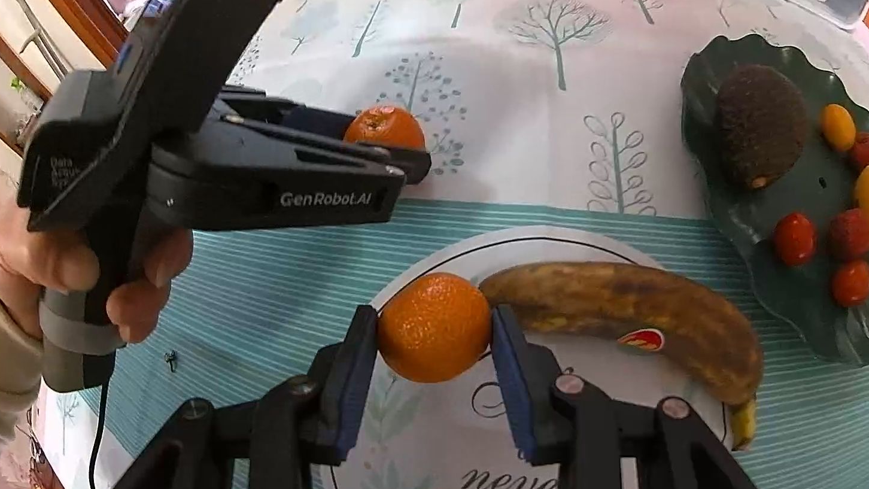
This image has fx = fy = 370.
How wide do my fingers need to spread to hold the smaller orange? I need it in m.

0.039 meters

What's the range from the camera to the dark green dish? I need it in m.

0.135 meters

From the camera, how far is the brown banana? I need it in m.

0.125 meters

